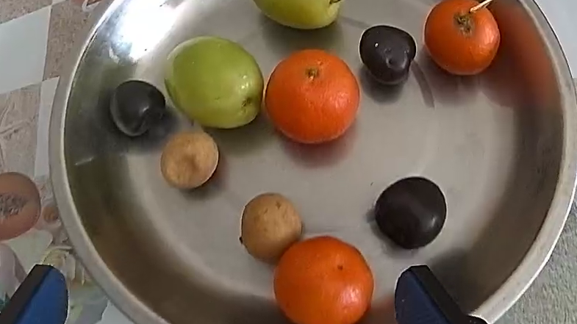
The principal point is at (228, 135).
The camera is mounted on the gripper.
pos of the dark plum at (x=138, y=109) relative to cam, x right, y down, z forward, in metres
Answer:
[-0.042, -0.018, 0.209]
